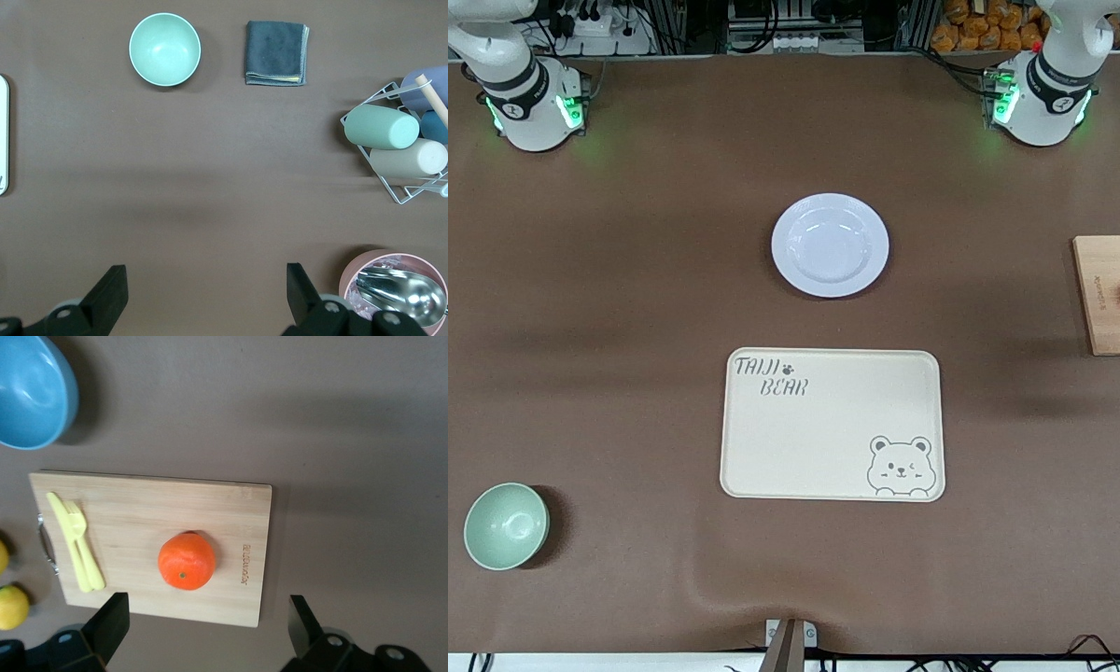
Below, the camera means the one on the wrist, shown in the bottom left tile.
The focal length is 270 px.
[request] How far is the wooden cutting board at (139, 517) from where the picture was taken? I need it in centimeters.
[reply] about 37.7cm
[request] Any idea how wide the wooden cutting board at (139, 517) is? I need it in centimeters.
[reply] about 32.6cm
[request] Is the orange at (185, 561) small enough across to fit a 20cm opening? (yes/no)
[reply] yes
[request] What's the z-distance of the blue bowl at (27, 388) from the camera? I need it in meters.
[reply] about 0.321m
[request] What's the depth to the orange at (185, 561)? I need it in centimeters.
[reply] about 33.2cm
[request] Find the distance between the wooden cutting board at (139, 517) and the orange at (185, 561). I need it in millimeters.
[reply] about 99mm
